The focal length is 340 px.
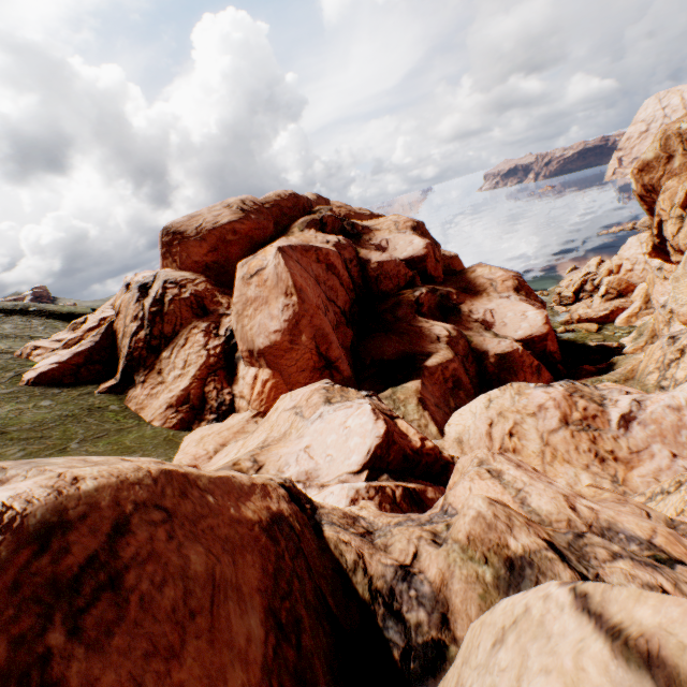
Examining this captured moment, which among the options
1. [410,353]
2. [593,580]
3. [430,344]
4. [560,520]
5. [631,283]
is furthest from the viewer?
[631,283]

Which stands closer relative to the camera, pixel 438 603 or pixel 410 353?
pixel 438 603

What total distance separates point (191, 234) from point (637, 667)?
133ft

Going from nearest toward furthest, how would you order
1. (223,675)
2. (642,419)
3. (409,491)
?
(223,675), (409,491), (642,419)

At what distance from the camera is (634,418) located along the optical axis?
1614cm

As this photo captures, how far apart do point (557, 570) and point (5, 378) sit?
45.8 meters

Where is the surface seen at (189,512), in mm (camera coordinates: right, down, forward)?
(-1057, 1160, 2357)

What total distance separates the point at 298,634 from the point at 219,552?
0.88m

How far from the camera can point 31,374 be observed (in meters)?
33.0

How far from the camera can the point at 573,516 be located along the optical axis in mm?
3996

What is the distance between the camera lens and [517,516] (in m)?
3.33

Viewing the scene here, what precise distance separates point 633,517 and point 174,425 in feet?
101

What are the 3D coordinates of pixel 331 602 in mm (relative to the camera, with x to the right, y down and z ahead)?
(-107, 2255, 2988)

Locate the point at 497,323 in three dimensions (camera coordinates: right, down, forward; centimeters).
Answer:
(1633, -210, 3641)

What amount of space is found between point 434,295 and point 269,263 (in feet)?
58.9

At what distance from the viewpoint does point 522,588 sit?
2887 mm

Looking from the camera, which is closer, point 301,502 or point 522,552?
point 522,552

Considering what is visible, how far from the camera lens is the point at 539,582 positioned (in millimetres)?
2861

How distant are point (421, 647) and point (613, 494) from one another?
4603 mm

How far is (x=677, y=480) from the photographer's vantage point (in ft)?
37.2

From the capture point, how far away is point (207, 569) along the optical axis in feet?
6.73

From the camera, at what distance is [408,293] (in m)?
35.9

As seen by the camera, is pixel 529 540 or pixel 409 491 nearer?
pixel 529 540
